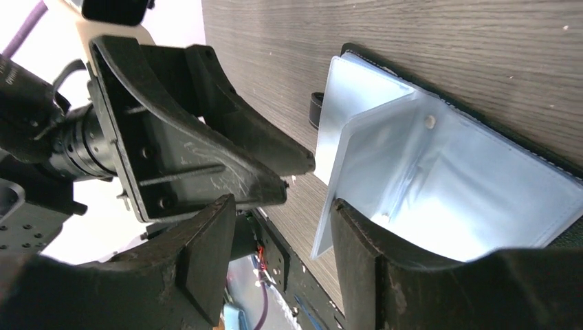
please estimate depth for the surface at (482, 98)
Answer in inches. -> 5.0 in.
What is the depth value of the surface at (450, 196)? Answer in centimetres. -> 14.5 cm.
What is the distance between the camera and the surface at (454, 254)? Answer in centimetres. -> 14.8 cm.
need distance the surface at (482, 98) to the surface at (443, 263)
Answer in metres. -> 0.095 m.
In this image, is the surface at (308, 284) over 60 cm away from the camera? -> No.
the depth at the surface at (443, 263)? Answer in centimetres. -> 6.6 cm.
